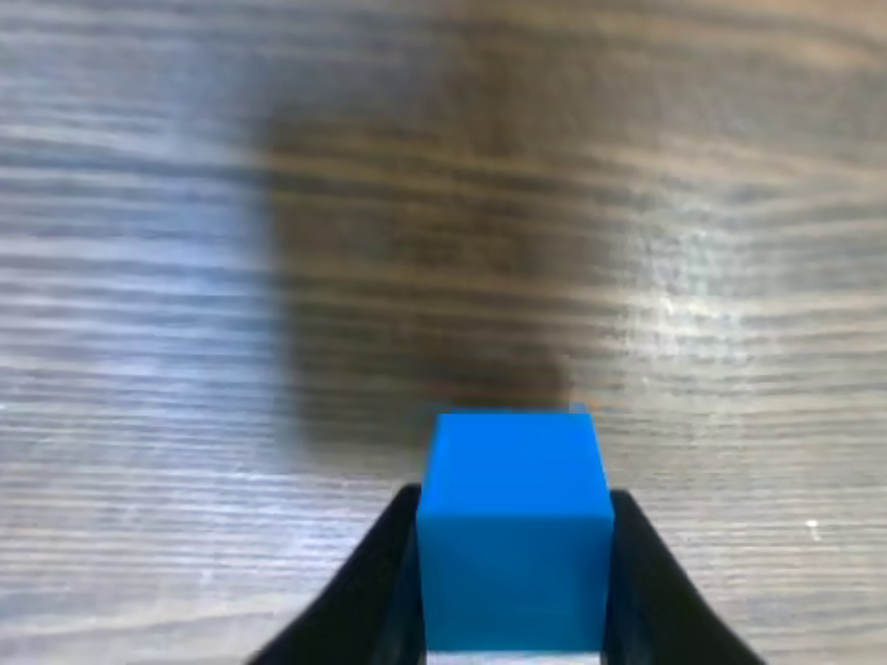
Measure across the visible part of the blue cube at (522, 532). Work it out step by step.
Actual span ≈ 2.5 cm
Edge pixels: (418, 532), (612, 532)
Span in the image = 612 − 418 = 194 px
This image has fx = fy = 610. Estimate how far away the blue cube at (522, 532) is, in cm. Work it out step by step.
Distance = focal length × actual span ÷ span in the image = 610 × 2.5 ÷ 194 = 7.9 cm
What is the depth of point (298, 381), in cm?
10.7
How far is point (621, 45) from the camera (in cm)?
8.6
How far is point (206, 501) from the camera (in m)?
0.118
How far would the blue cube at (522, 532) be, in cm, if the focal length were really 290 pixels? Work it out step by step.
Distance = focal length × actual span ÷ span in the image = 290 × 2.5 ÷ 194 = 3.7 cm
